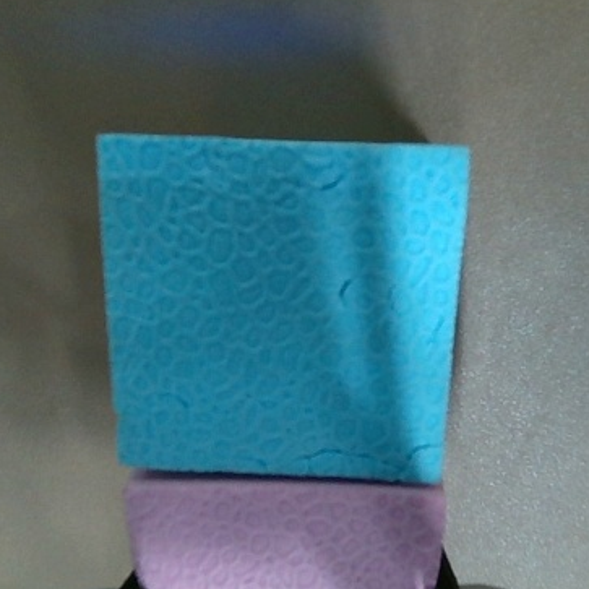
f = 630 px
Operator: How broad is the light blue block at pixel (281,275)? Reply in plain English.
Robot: It's about 2.3in across.
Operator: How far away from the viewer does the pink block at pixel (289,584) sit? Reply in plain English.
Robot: The camera is 4.6in from the pink block at pixel (289,584).
